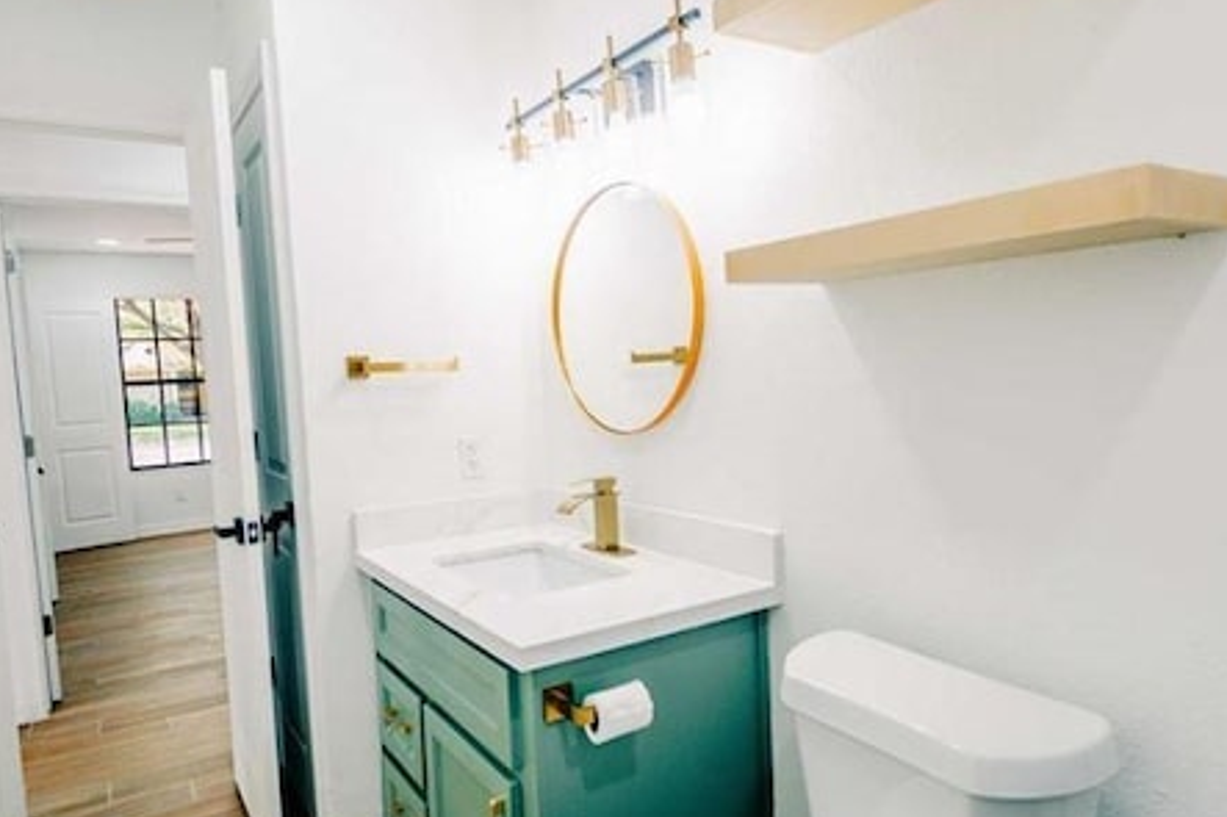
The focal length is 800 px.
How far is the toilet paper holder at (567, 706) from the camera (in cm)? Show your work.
Opposite edges: (541, 711), (598, 711)
Actual size ≈ 9.5 cm
Size in the image = 598 - 541 = 57 px
Distance from the camera = focal length · actual size / size in the image = 800 · 9.5 / 57 = 133.3 cm
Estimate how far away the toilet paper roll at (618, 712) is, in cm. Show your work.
Opposite edges: (581, 727), (654, 703)
Actual size ≈ 12.6 cm
Size in the image = √((654 - 581)² + (727 - 703)²) = 77 px
Distance from the camera = focal length · actual size / size in the image = 800 · 12.6 / 77 = 130.9 cm
